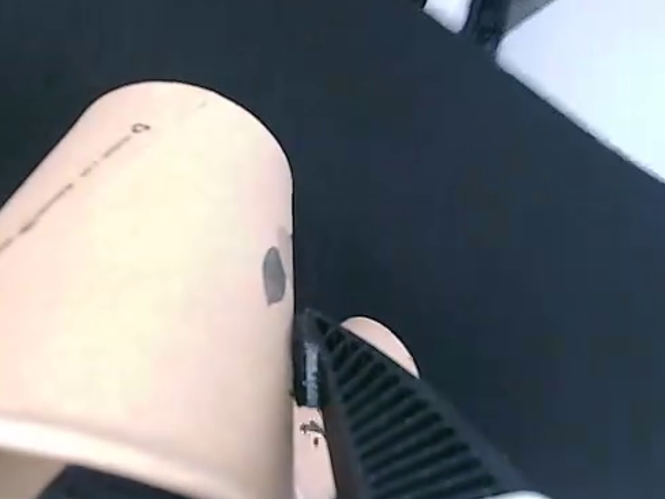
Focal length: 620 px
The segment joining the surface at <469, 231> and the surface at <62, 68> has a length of 0.243 m.
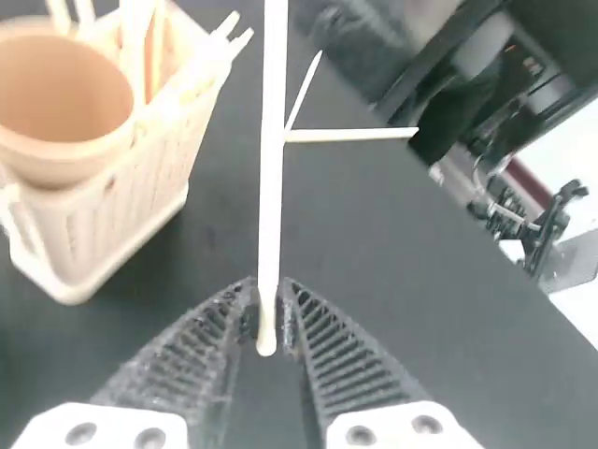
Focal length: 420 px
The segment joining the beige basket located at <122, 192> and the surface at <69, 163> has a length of 0.062 m.
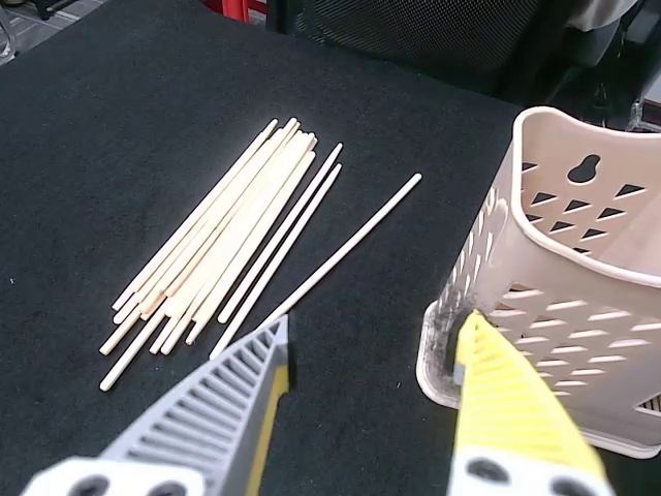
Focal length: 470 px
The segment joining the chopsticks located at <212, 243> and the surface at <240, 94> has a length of 0.171 m.
